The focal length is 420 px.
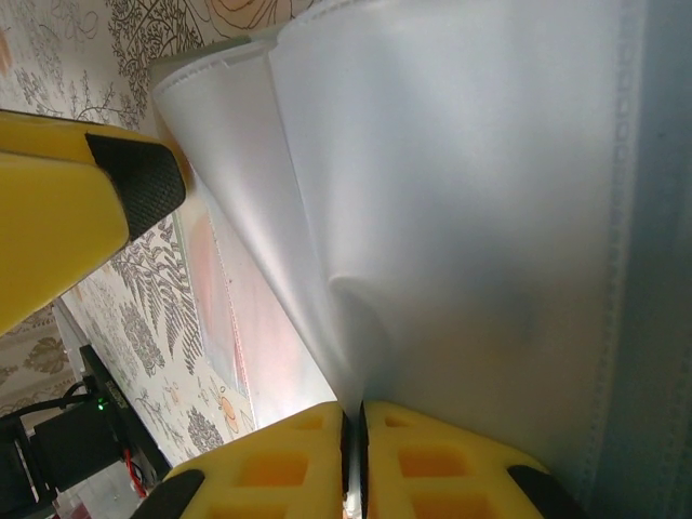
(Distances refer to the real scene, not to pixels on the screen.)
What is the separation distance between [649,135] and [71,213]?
3.29 inches

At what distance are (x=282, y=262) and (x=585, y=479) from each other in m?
0.069

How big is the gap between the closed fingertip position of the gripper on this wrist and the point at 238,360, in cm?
7.3

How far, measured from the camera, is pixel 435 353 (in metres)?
0.074

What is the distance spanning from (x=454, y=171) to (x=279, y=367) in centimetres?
9.0

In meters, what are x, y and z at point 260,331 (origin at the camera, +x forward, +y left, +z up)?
(0.131, 0.028, -0.022)

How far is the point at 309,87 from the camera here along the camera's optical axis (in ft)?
0.251

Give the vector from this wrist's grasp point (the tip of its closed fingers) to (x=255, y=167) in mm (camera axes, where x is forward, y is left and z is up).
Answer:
(2, 22, 56)

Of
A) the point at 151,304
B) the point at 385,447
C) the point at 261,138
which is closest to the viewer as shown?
the point at 385,447

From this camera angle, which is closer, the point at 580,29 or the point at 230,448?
the point at 580,29

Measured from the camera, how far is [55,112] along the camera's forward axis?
0.811ft

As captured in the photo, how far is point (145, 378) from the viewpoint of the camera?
0.940ft

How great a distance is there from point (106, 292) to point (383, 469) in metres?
0.293

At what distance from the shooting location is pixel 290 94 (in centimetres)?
8.0

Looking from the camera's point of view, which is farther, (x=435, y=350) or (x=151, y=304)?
(x=151, y=304)

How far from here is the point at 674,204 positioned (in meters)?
0.046

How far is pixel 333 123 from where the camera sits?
0.074 metres

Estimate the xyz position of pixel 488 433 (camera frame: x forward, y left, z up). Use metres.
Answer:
(0.072, -0.024, -0.030)

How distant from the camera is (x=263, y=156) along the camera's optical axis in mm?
93

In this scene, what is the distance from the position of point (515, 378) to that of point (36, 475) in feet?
1.370

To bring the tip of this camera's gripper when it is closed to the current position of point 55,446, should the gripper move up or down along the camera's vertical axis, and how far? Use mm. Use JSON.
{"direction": "down", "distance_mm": 121}

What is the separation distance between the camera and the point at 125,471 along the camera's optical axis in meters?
0.436

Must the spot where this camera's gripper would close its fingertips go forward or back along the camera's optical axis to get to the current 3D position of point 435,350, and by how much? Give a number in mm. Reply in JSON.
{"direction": "back", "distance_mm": 20}

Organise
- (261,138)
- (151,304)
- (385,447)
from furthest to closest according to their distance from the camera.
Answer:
1. (151,304)
2. (261,138)
3. (385,447)

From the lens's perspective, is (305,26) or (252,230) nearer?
(305,26)

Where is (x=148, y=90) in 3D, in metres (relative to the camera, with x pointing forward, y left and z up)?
(0.142, 0.068, 0.057)
